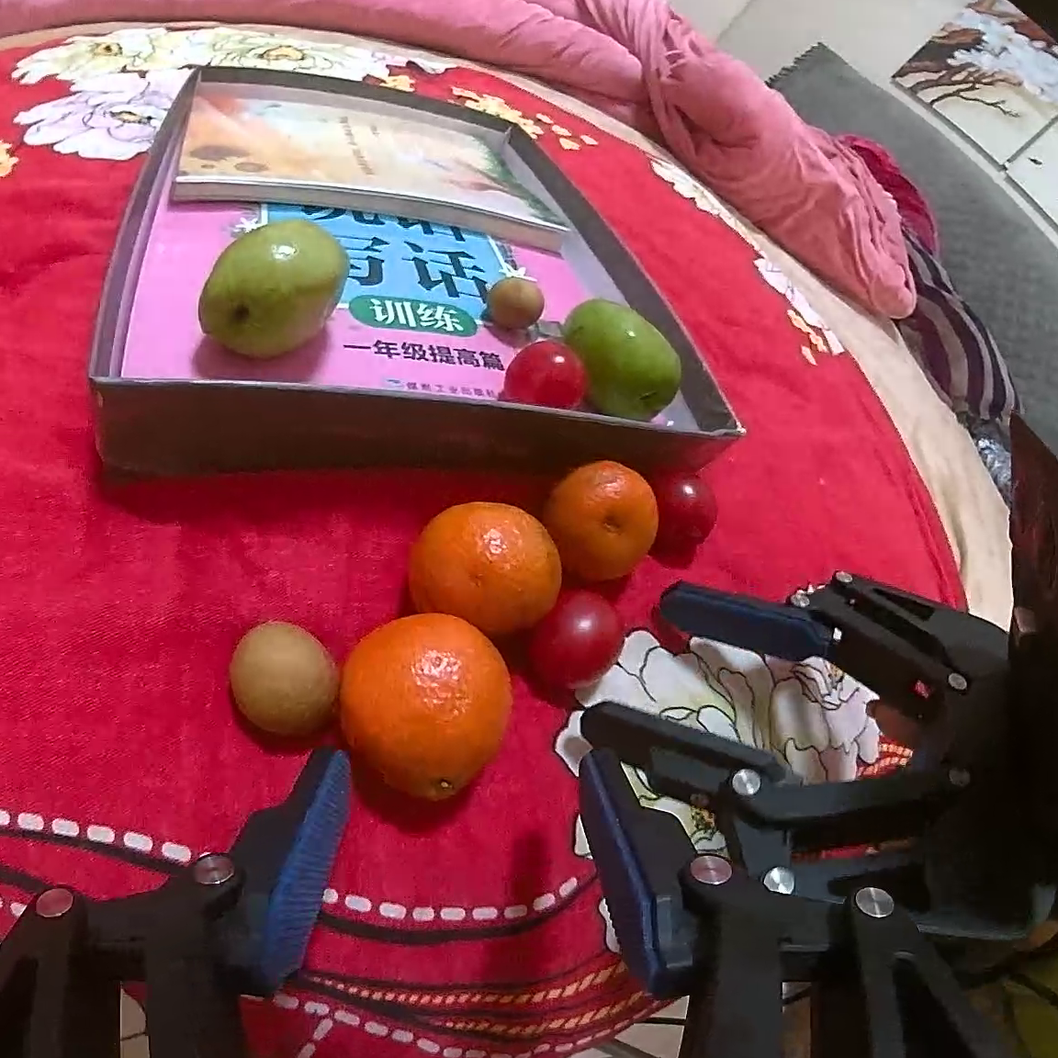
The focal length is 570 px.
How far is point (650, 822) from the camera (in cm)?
9.0
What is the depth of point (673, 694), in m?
0.183
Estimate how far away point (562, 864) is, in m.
0.146
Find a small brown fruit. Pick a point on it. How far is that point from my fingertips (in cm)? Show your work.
Where the fingertips would meet: pixel (471, 762), depth ≈ 13.1 cm
Small brown fruit: pixel (281, 675), depth ≈ 12.0 cm
Ahead = object depth − fingertip depth = 12.0 − 13.1 = -1.1 cm
Right of the fingertips ≈ -4.2 cm
Down from the fingertips ≈ -2.1 cm
Straight-line distance = √(ahead² + right² + down²) = √((-1.1)² + (-4.2)² + (-2.1)²) = 4.8 cm
